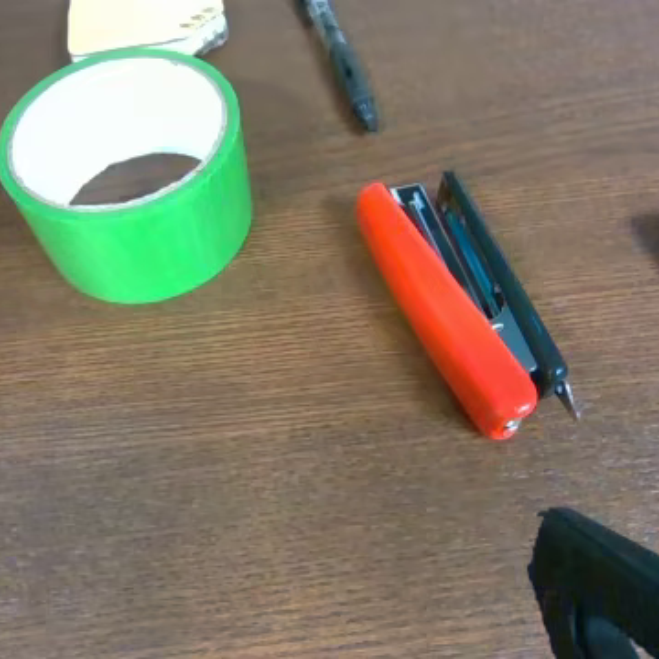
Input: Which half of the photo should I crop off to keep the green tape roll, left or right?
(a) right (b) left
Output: (a)
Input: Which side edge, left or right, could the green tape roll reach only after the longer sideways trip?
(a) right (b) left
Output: (a)
